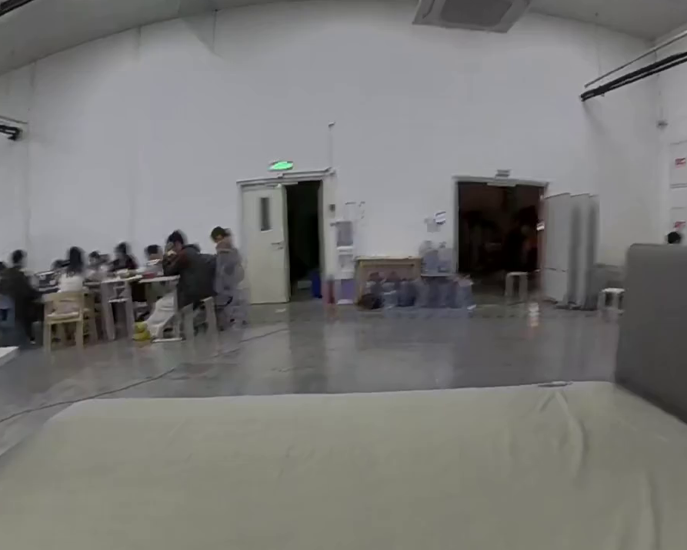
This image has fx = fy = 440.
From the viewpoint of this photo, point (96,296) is 5.26 m away.
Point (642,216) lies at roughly 6.99 m from the camera.
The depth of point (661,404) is 1.07 m.
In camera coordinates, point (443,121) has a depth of 7.04 m.
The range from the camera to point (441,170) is 7.10 m.
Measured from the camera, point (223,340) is 4.79 m away.
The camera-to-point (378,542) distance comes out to 0.63 m.
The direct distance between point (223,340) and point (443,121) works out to 4.98 m.
